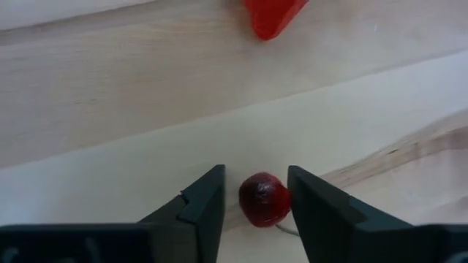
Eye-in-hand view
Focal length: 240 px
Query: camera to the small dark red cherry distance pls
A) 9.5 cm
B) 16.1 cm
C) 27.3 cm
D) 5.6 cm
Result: A
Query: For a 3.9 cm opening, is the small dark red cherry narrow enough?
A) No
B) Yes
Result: B
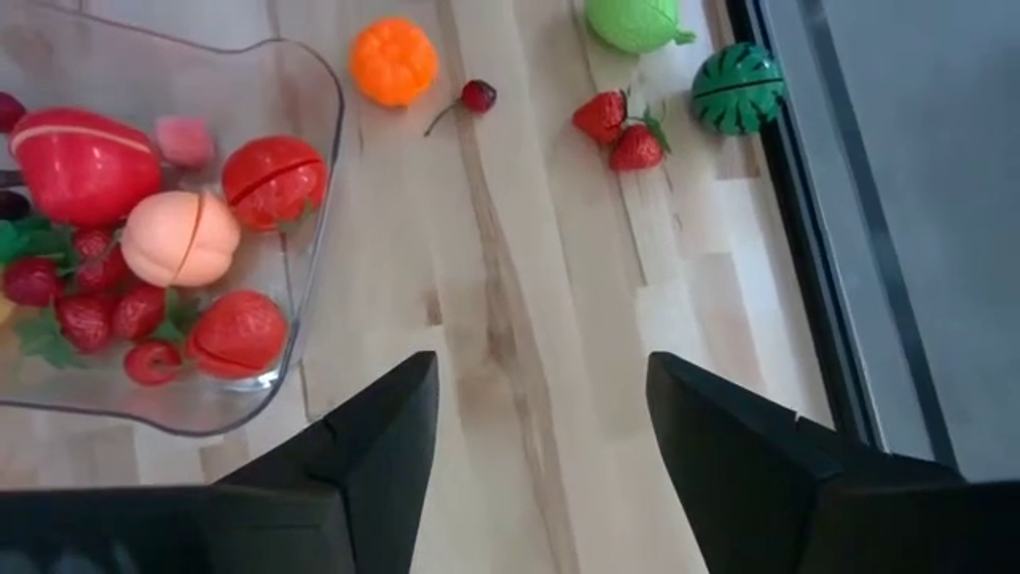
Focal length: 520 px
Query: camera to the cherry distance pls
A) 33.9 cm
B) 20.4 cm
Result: A
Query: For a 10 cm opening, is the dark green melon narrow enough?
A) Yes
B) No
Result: A
